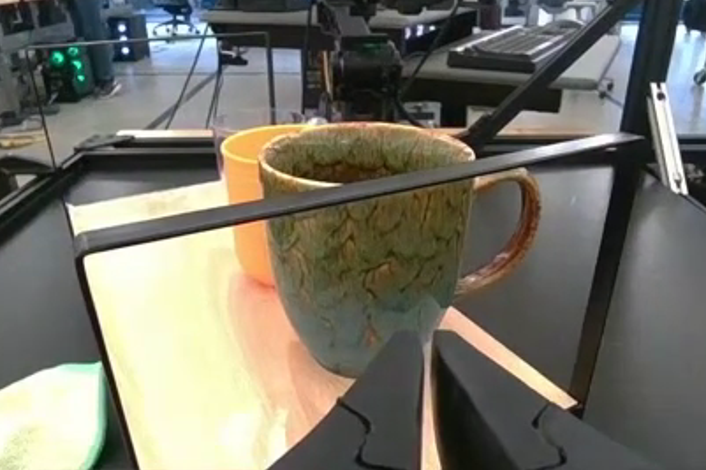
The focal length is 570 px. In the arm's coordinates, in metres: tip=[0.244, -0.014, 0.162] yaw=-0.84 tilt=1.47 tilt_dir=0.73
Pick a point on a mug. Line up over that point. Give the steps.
Mug: at (386, 238)
Going straight down, the gripper lands: below the picture
Offset right in the picture ~ -0.005 m
Offset up in the picture ~ 0.134 m
Picture right, in the arm's axes = (cos(yaw), sin(yaw)) = (cos(-0.84), sin(-0.84)) = (0.667, -0.745)
Picture up, in the arm's axes = (-sin(yaw), cos(yaw)) = (0.745, 0.667)
Move = offset right * picture right + offset up * picture up = -0.005 * (0.667, -0.745) + 0.134 * (0.745, 0.667) = (0.096, 0.093) m
Goal = tip + move = (0.244, -0.014) + (0.096, 0.093) = (0.340, 0.079) m
Length of the move = sqrt(0.096**2 + 0.093**2) = 0.134 m
Lined up before the move (within 0.02 m)? 0.134 >= 0.02, so no
